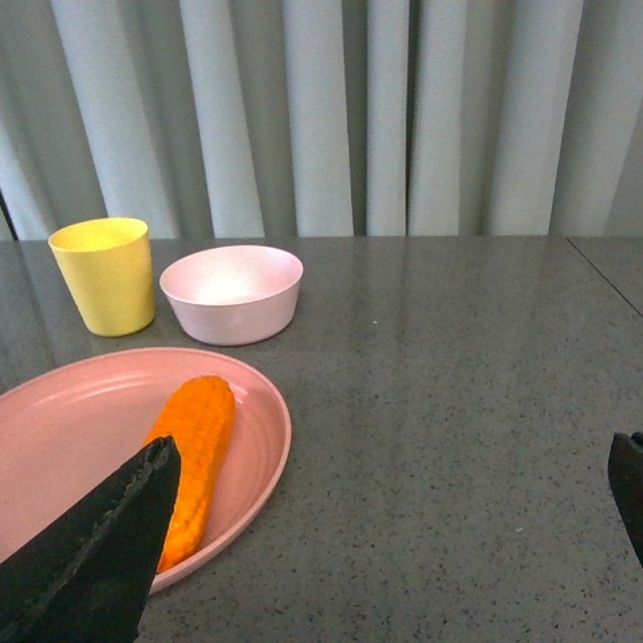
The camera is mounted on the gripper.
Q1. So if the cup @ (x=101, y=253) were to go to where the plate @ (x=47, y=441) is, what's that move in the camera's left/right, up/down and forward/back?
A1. Left 3 mm, then down 127 mm, then back 70 mm.

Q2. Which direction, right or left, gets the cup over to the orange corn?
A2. Right.

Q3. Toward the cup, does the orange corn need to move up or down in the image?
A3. Up.

